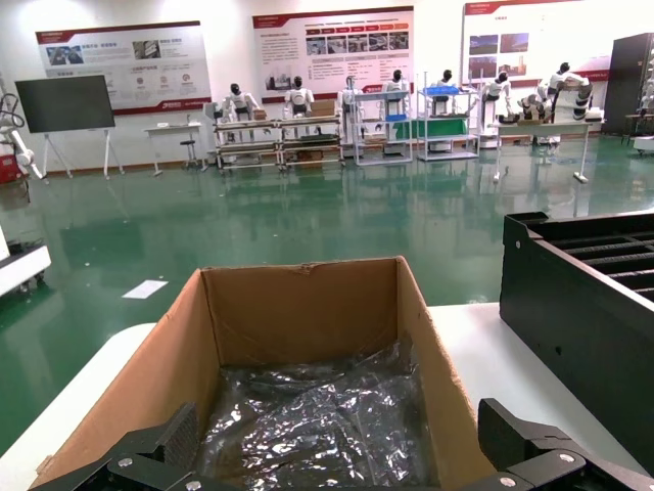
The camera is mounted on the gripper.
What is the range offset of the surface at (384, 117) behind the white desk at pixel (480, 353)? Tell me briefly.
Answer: 5.34 m more distance.
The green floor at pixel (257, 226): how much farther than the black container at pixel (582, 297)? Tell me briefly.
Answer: Looks like 3.21 m.
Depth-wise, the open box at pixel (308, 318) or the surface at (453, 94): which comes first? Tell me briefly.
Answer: The nearer one is the open box at pixel (308, 318).
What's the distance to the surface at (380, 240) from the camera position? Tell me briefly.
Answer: Roughly 3.16 m.
